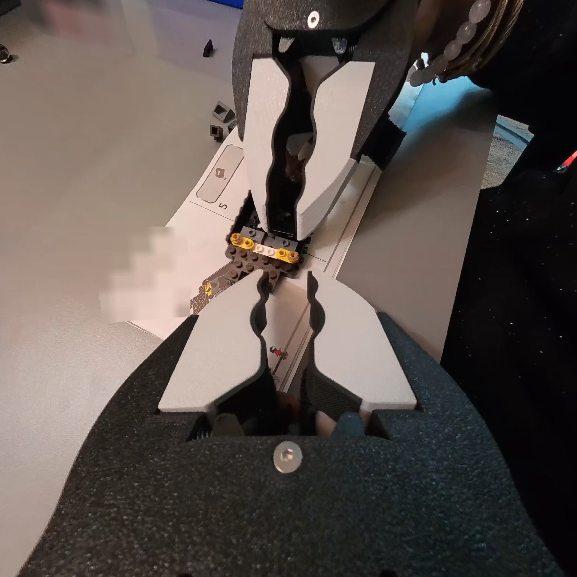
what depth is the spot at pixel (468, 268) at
17.4 cm.
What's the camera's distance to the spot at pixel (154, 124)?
21.8 cm.
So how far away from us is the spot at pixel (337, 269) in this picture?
16.7 cm.
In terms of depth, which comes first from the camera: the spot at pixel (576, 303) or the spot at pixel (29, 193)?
The spot at pixel (576, 303).
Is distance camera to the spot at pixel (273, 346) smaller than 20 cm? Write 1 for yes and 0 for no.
1
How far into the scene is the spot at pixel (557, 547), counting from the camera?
11.5 cm.
